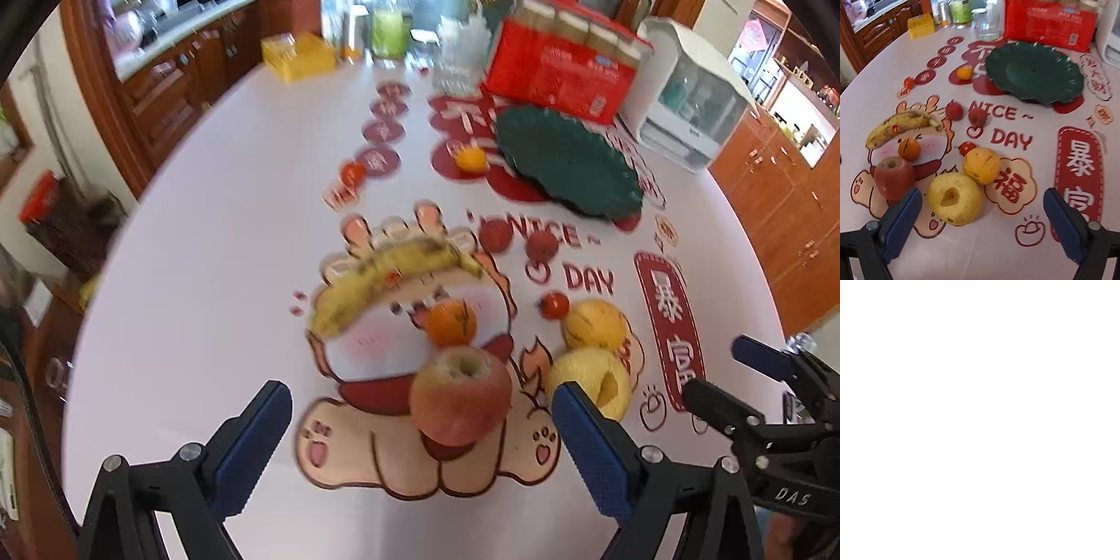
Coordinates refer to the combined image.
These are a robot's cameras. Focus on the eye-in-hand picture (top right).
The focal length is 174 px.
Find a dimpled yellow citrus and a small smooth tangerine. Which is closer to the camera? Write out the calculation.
Dimpled yellow citrus: at (981, 165), depth ≈ 22.1 cm
Small smooth tangerine: at (908, 149), depth ≈ 25.7 cm
Compare the depths: 22.1 < 25.7
Closer to the camera: dimpled yellow citrus
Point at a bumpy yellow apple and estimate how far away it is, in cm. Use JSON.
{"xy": [955, 200], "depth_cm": 19.9}
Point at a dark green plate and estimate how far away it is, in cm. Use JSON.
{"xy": [1035, 75], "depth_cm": 37.1}
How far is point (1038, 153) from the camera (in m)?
0.28
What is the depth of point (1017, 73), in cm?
37.8
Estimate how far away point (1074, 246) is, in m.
0.07
